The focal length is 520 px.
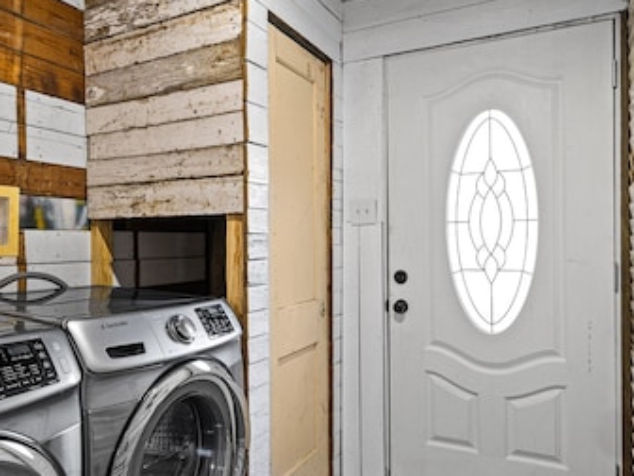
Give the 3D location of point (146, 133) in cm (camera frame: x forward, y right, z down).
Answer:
(197, -66, -40)

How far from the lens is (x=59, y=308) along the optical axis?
1.42 m

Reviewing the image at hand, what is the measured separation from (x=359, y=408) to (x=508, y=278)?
36.1 inches

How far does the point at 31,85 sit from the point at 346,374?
6.06 ft

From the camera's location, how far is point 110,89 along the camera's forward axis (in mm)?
2065

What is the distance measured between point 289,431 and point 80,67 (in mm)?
1734

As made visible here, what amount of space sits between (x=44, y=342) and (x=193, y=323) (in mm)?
491

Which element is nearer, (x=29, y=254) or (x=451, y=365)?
(x=29, y=254)

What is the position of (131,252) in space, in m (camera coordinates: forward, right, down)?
(2.33, -0.85, 0.07)

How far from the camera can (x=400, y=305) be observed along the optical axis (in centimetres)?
245

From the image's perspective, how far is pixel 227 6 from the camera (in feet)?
5.87

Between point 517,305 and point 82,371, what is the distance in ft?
5.77

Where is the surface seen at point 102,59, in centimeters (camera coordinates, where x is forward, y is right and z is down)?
(208, -87, -72)

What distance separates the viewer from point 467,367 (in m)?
2.33

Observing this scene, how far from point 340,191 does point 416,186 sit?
352 mm

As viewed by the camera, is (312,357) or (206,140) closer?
(206,140)

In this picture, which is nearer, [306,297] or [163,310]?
[163,310]

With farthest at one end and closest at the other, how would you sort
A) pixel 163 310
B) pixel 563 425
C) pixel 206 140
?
pixel 563 425 → pixel 206 140 → pixel 163 310

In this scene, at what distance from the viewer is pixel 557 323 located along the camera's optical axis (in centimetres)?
221

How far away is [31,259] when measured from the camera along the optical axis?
1.92 m

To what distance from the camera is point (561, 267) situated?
7.22ft

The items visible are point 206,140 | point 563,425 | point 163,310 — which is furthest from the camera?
point 563,425

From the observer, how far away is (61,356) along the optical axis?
3.71 feet
